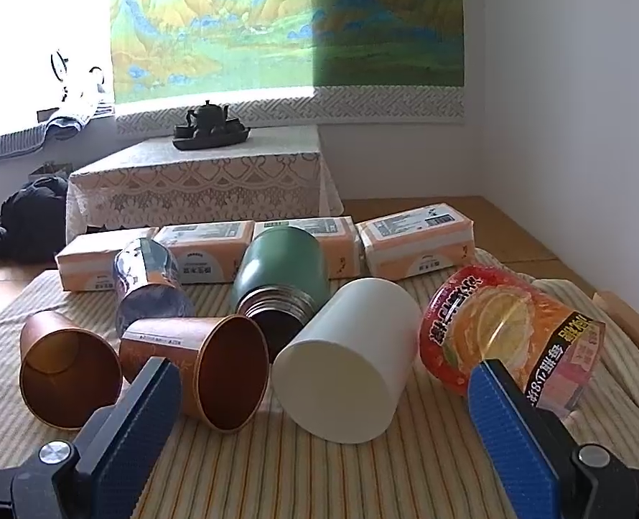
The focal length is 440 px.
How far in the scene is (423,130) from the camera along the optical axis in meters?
1.727

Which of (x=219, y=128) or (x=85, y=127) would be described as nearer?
(x=219, y=128)

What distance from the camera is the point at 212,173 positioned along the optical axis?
3.569 ft

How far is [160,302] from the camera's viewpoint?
0.320 metres

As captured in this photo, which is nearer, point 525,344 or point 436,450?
point 525,344

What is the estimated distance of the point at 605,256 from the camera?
0.981m

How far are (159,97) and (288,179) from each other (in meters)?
0.931

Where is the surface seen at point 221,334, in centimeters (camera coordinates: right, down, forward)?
(-6.1, 4.7, 26.9)

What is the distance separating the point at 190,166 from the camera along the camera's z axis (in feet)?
3.551

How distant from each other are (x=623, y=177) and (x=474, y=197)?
951mm

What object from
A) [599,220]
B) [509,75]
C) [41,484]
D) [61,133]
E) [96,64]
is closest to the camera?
[41,484]

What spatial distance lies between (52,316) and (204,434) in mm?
141

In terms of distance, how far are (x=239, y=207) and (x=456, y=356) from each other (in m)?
0.939

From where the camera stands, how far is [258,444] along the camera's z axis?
0.255 meters

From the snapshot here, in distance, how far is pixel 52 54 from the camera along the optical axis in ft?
6.776

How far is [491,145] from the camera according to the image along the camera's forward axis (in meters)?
1.658

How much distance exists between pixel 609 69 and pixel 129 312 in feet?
3.707

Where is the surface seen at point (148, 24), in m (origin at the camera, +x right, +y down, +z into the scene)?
(-0.699, -0.947, 1.524)

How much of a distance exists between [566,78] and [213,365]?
125.2 cm

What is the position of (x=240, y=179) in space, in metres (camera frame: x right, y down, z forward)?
(-0.200, -0.201, 1.093)

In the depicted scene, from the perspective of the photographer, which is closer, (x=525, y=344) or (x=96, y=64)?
(x=525, y=344)

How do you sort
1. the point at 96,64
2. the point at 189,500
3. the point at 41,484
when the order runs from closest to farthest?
the point at 41,484 < the point at 189,500 < the point at 96,64

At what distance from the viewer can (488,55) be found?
155.9 cm
